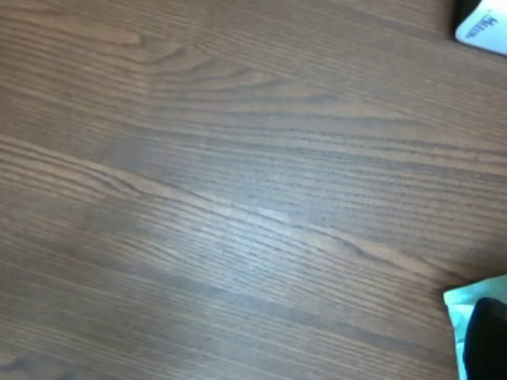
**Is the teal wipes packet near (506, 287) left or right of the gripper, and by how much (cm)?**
25.5 cm right, approximately.

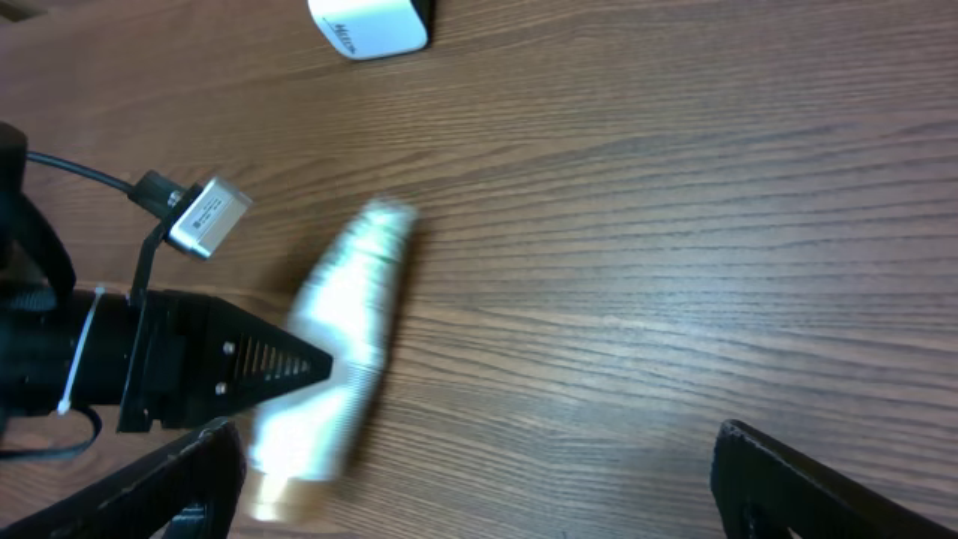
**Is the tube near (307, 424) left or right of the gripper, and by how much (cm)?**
12.9 cm left, approximately.

